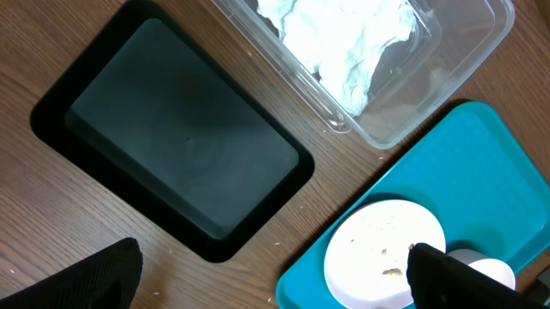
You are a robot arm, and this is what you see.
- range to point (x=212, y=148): 35 centimetres
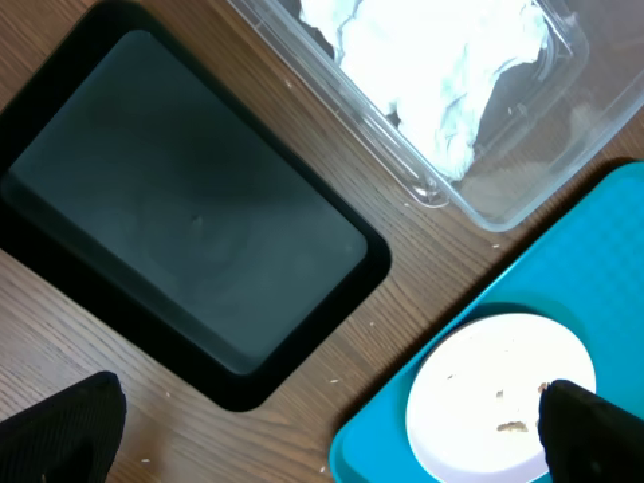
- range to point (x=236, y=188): 35 centimetres
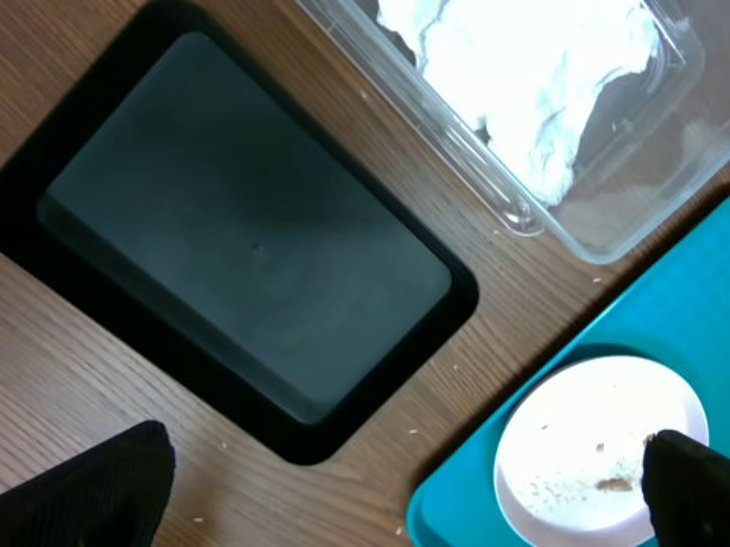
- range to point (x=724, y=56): 31 centimetres
